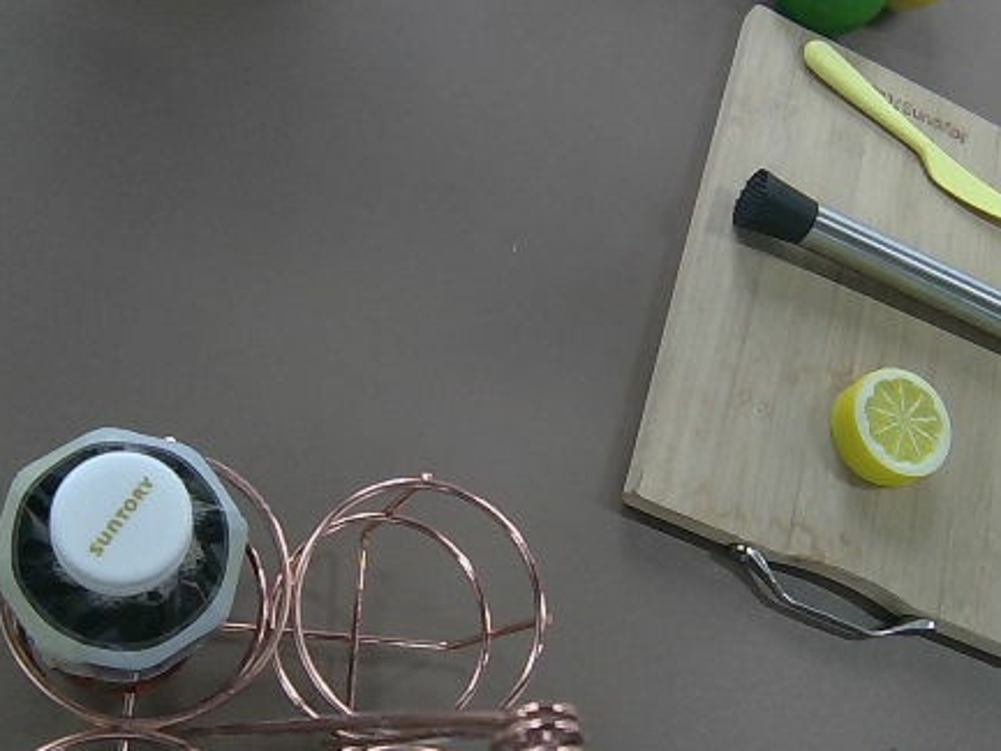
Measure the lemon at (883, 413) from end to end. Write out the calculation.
Real size ~ 5.8 cm
Edge pixels: (865, 375), (916, 479)
Size in the image = sqrt((916 - 865)**2 + (479 - 375)**2) = 116 px
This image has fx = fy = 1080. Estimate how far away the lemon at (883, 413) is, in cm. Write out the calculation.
Distance = focal length * real size / size in the image = 1080 * 5.8 / 116 = 54.0 cm
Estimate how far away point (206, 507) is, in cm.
31.8
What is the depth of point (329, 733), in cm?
45.5
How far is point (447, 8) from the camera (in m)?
0.59
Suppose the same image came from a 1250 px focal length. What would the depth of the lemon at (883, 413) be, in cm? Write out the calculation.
Distance = focal length * real size / size in the image = 1250 * 5.8 / 116 = 62.5 cm
